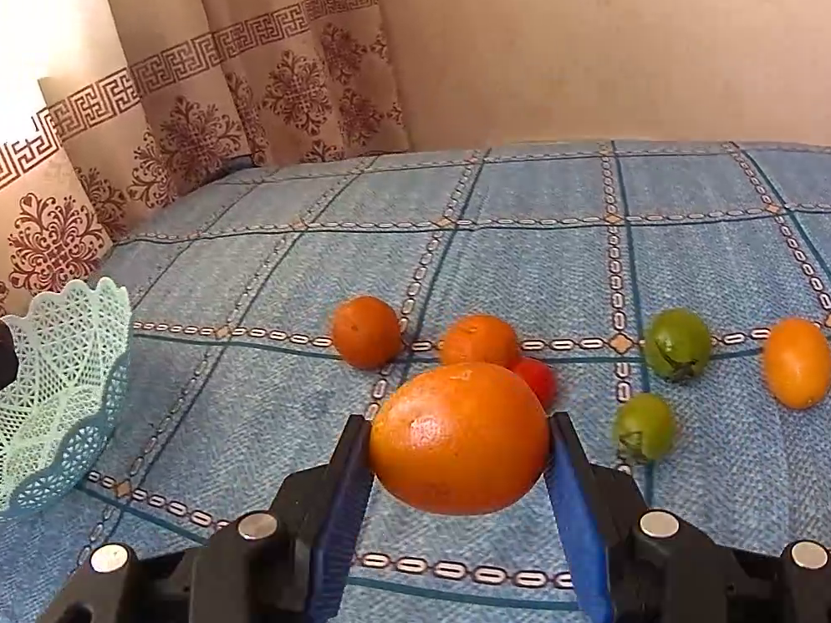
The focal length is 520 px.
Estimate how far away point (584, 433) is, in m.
0.224
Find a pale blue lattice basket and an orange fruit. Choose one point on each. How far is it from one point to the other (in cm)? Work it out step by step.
Pale blue lattice basket: pixel (33, 440), depth ≈ 25.6 cm
Orange fruit: pixel (461, 437), depth ≈ 9.7 cm
Offset in the image plane ≈ 30.3 cm
Depth offset = 25.6 - 9.7 = 15.9 cm
Total distance = √(offset in the image plane² + depth offset²) = √(30.3² + 15.9²) = 34.2 cm
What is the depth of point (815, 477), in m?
0.172
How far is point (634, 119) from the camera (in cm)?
100.4
